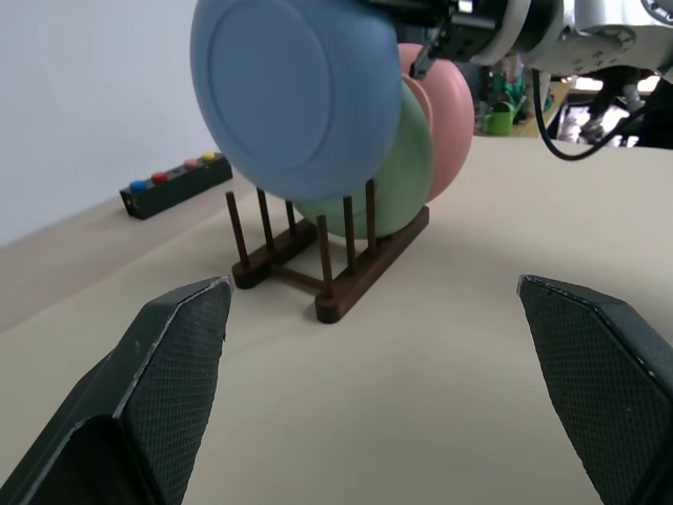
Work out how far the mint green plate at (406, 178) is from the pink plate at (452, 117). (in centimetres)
Approximately 10.5cm
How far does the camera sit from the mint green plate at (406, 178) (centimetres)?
Approximately 36.5cm
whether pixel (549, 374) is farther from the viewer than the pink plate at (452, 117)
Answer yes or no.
No
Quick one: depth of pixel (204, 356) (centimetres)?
Approximately 8.3cm
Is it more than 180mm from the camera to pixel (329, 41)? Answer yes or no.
Yes
